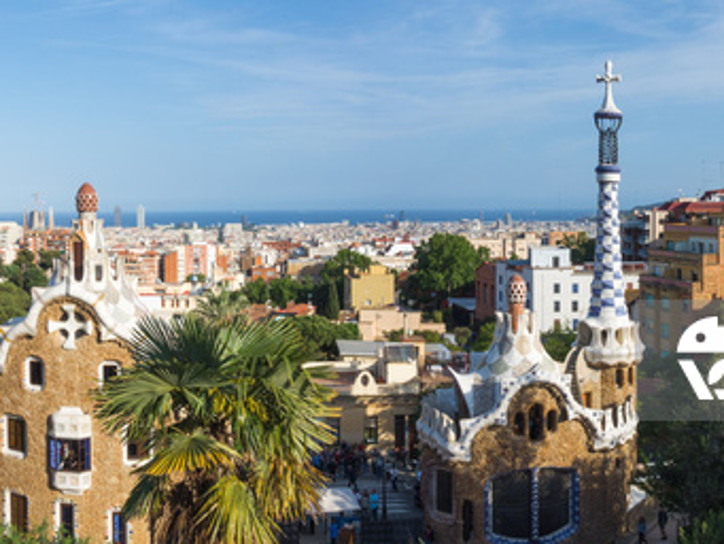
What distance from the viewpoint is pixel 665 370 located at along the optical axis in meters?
40.9

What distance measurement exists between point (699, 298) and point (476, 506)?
36.4 meters

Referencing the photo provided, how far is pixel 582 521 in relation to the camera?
25.1 metres

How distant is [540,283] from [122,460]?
156ft

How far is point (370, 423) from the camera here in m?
36.5

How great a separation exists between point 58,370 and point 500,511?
36.3ft

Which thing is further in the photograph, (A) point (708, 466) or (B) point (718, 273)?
(B) point (718, 273)

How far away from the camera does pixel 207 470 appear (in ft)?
46.1

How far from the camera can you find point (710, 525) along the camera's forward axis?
62.5 ft

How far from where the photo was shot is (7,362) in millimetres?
26502

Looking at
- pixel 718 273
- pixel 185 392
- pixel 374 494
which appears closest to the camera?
pixel 185 392

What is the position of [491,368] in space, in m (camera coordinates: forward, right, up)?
(24.84, 2.92, -2.19)

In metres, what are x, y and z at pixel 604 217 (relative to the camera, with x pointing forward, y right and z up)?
(27.00, 5.91, 1.33)

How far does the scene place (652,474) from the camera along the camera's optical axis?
24.5 m

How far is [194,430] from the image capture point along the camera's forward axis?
13.8 metres

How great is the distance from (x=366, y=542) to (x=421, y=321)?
48226 millimetres

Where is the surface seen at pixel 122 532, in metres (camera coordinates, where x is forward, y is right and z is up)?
(26.31, -5.89, -6.38)

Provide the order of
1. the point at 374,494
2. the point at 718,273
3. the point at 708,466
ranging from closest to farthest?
1. the point at 708,466
2. the point at 374,494
3. the point at 718,273

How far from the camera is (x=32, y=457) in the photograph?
26.6 m

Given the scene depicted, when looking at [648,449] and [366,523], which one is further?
[648,449]

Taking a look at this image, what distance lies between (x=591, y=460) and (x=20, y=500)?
14168 mm

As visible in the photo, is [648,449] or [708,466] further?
[648,449]

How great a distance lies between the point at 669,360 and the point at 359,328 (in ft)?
77.0
